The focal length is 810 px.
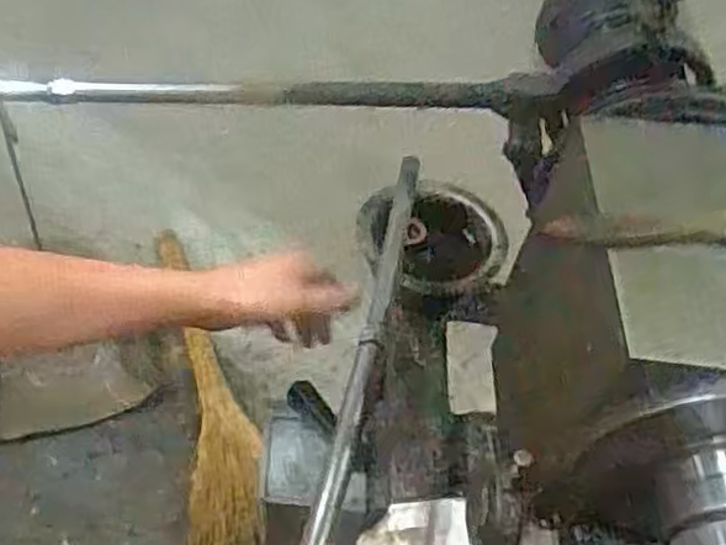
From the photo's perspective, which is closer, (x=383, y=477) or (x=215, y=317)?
(x=215, y=317)

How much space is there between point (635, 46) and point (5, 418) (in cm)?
123.5

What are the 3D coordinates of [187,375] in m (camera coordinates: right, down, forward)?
(-0.328, 0.193, 1.495)

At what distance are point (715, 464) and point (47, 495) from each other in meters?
1.199

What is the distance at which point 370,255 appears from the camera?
73.8cm

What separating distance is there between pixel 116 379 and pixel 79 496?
8.92 inches

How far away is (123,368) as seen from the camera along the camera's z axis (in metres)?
1.489

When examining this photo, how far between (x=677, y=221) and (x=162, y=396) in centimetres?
117.7

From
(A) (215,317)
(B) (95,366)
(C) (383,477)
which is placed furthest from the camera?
(B) (95,366)

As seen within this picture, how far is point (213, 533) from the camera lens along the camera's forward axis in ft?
4.315

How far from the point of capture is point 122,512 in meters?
1.340

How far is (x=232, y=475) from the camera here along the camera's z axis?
1.379 metres

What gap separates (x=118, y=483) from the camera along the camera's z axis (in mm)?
1369

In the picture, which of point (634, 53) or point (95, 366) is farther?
point (95, 366)

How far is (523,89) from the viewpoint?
622mm

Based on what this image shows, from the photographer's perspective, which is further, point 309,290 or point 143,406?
point 143,406

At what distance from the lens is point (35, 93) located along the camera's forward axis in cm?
62.9

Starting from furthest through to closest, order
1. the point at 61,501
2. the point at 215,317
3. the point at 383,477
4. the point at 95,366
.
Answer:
the point at 95,366, the point at 61,501, the point at 383,477, the point at 215,317

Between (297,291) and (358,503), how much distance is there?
21.5 centimetres

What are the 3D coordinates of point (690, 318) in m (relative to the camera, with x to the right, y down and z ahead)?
(0.162, 0.023, 0.434)

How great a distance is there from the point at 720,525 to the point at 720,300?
111 mm

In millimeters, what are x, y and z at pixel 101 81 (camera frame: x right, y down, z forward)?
(-207, -151, 628)

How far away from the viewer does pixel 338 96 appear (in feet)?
2.101
